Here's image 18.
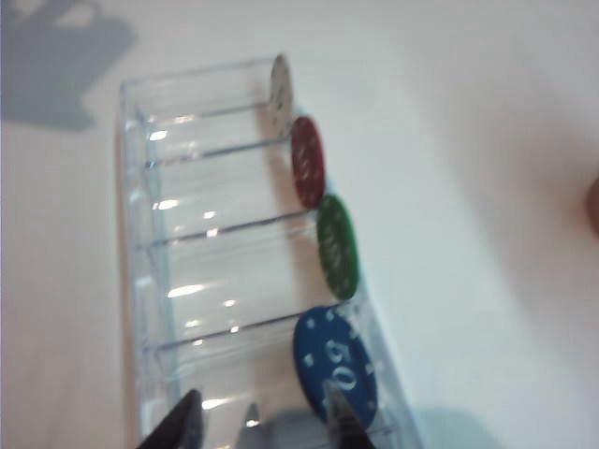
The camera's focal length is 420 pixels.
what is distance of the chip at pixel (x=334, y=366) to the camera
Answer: about 120 mm
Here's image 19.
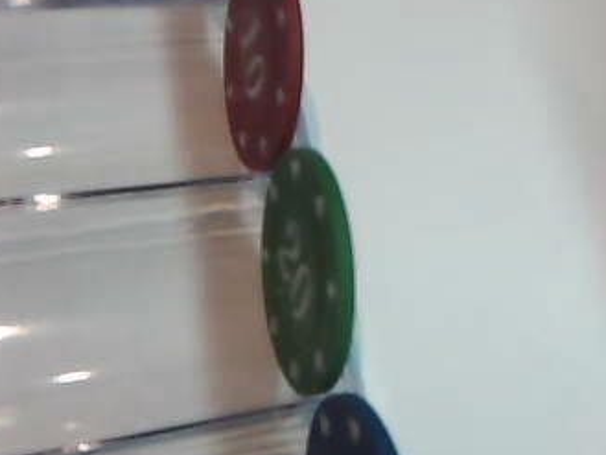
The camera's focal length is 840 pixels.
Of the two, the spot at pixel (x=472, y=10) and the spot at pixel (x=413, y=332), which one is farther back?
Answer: the spot at pixel (x=472, y=10)
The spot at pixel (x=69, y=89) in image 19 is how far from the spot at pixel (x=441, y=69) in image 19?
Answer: about 76 mm
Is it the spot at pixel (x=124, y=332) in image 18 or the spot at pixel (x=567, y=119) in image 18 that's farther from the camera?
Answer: the spot at pixel (x=567, y=119) in image 18
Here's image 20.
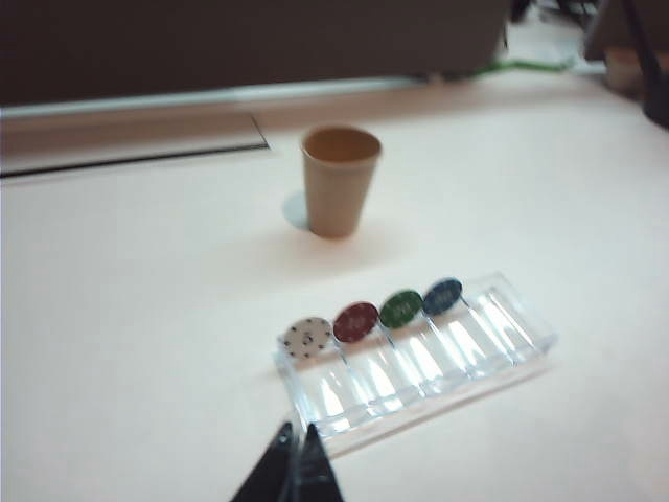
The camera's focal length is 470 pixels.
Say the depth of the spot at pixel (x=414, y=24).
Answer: about 685 mm
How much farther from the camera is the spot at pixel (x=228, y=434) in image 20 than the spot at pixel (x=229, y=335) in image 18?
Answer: 155 mm
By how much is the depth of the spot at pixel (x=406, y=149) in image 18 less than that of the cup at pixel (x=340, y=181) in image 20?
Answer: 207 mm
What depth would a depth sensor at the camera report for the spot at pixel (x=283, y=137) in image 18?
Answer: about 201 mm
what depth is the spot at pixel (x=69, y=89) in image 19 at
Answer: about 165 mm
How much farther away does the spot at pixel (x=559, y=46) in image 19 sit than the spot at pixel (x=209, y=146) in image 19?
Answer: about 25 mm
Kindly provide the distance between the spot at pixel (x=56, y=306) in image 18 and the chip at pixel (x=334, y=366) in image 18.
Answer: about 111 mm
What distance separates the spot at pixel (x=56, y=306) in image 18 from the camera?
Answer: about 162 mm
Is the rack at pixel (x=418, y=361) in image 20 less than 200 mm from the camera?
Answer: no
